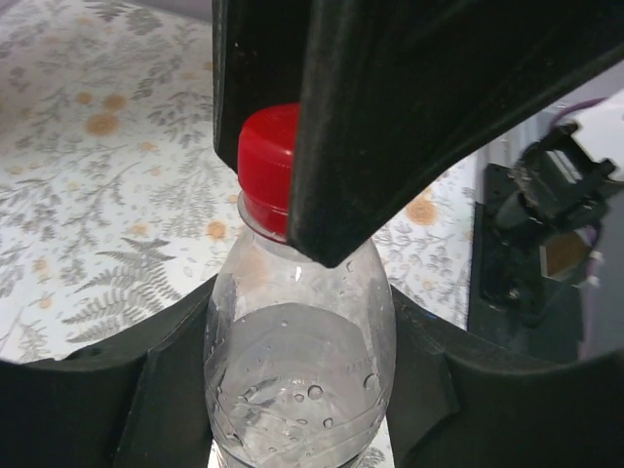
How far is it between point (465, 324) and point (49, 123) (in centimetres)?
53.3

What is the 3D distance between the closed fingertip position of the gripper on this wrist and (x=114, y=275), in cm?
29.3

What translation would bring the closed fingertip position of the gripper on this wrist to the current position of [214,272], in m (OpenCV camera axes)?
(-0.090, 0.018, 0.240)

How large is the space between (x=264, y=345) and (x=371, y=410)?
0.114ft

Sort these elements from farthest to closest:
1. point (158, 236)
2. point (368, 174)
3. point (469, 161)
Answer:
point (469, 161)
point (158, 236)
point (368, 174)

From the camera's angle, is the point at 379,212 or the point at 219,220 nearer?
the point at 379,212

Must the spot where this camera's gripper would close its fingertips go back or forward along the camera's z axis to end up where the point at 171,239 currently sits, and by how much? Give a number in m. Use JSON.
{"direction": "forward", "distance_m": 0.253}

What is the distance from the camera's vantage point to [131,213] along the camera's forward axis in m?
0.41

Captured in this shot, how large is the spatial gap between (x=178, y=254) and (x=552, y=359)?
15.63 inches

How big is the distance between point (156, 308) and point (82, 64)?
1.234 ft

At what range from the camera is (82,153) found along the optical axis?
443 millimetres

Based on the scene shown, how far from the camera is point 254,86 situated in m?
0.08

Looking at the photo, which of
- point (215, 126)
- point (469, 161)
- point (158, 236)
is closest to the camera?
point (215, 126)

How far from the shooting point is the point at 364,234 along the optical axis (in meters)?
0.07

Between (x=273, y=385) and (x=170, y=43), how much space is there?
597 millimetres

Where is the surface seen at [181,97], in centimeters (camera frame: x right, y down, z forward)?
(-16.3, -18.6, 50.7)

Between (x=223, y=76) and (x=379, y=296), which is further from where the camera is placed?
(x=379, y=296)

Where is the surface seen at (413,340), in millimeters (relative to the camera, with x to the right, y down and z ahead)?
(25, 23, 86)

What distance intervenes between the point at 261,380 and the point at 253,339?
0.036ft

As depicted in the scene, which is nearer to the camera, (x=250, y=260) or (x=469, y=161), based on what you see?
(x=250, y=260)

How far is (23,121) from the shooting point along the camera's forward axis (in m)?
0.46

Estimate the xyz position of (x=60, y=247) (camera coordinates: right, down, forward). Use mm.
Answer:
(-246, 10, 383)

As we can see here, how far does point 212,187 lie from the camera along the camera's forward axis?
44.1 centimetres

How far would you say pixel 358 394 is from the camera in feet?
0.32

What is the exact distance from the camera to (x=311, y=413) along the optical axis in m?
0.10

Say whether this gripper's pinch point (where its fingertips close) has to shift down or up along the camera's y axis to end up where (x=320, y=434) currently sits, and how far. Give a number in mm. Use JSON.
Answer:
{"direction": "down", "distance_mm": 33}

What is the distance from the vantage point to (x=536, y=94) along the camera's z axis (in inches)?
2.41
